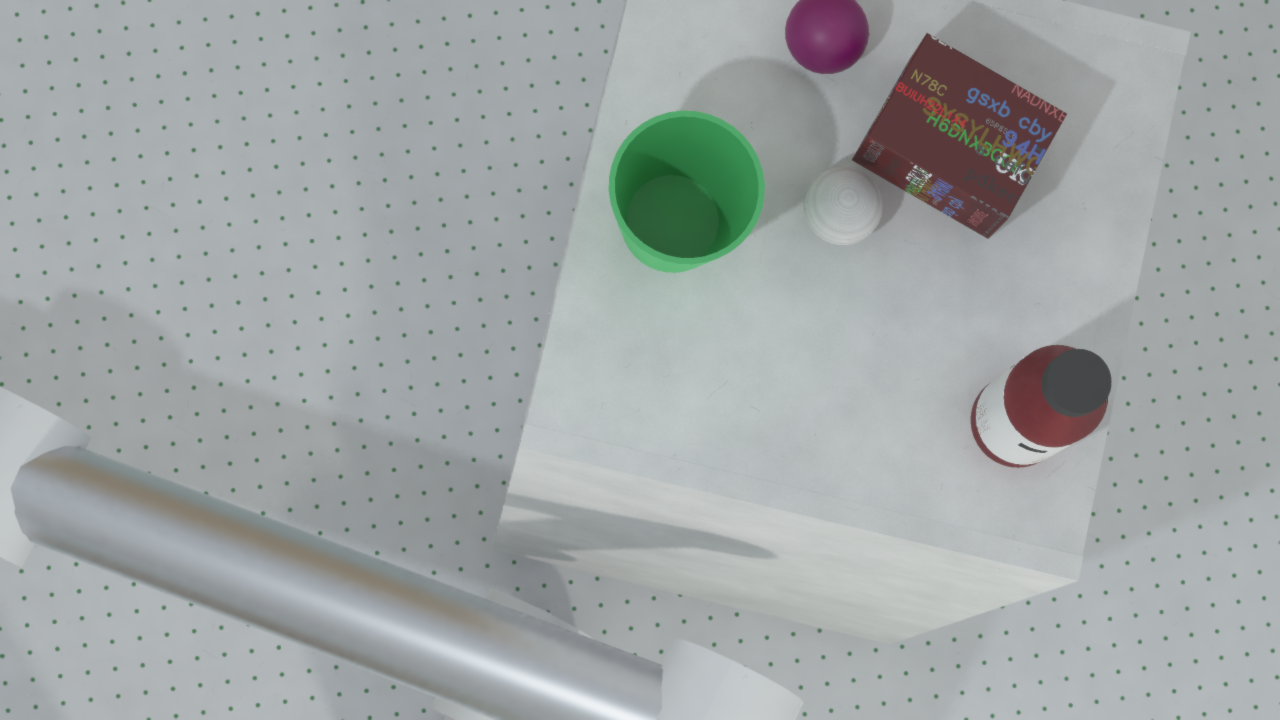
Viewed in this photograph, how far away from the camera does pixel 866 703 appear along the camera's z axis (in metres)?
2.038

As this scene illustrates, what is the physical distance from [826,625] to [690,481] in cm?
58.9

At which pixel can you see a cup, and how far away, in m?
(685,190), 1.468 m

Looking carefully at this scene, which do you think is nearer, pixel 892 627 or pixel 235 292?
pixel 892 627

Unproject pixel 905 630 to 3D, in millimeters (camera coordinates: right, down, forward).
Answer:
(176, 180, 1920)

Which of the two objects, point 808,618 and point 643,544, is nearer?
point 643,544

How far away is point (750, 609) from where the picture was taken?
202.9 cm

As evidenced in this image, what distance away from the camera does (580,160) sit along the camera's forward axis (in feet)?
6.830

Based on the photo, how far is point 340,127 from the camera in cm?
207.2

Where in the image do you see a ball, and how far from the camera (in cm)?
(827, 34), 144.7 cm

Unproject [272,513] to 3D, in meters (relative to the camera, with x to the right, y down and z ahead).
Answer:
(-0.258, 0.108, 2.027)

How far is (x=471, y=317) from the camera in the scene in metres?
2.059

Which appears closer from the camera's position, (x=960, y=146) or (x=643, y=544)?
(x=960, y=146)

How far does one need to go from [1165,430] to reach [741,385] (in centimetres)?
70.6

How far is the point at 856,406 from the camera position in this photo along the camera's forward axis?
146.2 cm

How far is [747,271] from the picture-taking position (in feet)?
4.817

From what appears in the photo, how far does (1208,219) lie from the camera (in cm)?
211.0

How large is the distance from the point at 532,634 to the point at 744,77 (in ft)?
1.155

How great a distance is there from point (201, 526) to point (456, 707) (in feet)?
0.941
